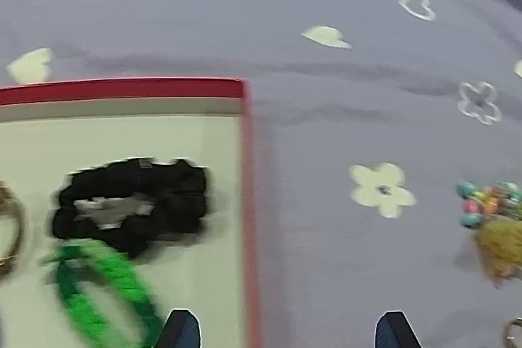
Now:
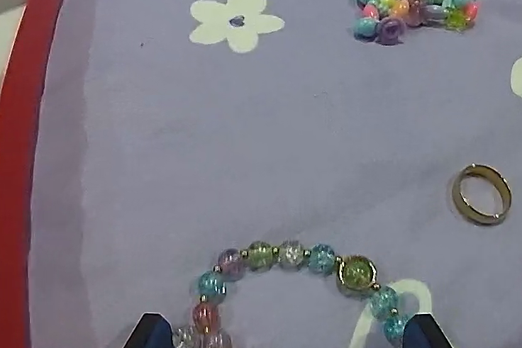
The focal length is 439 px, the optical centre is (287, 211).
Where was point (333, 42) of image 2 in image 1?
[445, 223]
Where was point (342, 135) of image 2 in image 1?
[447, 291]
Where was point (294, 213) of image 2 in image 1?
[419, 338]
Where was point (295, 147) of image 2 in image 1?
[420, 296]
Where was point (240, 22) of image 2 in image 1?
[386, 191]
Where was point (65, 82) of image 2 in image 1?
[260, 208]
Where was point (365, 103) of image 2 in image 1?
[461, 270]
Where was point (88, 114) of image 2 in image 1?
[283, 241]
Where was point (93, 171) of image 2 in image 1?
[292, 287]
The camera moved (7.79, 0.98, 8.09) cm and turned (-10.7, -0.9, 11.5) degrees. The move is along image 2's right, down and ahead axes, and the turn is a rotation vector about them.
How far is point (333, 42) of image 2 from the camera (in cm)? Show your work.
Match in image 1: (445, 223)
Lens distortion: too large to triangulate
Depth ≈ 17.8 cm
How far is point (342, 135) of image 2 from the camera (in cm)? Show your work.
Match in image 1: (447, 291)
Lens distortion: too large to triangulate
Depth ≈ 15.6 cm
